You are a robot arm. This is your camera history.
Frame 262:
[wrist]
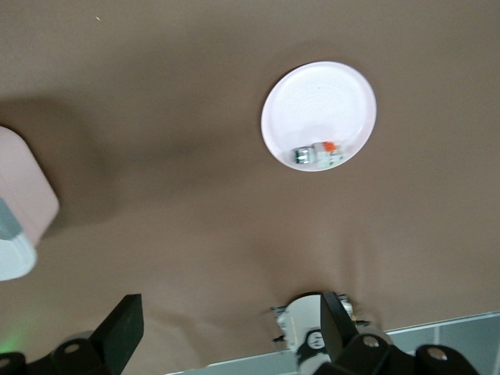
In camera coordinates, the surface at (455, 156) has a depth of 551mm.
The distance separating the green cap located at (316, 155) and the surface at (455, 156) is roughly 265mm.
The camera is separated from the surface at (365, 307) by 778mm.
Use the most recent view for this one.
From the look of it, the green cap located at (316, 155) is 518mm from the camera.
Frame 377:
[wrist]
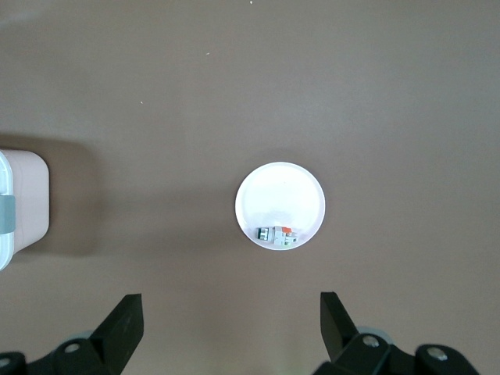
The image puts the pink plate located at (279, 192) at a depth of 632mm.
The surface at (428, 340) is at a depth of 671mm.
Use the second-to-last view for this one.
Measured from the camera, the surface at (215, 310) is 768mm away.
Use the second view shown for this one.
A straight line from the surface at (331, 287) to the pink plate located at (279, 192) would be 242mm long.
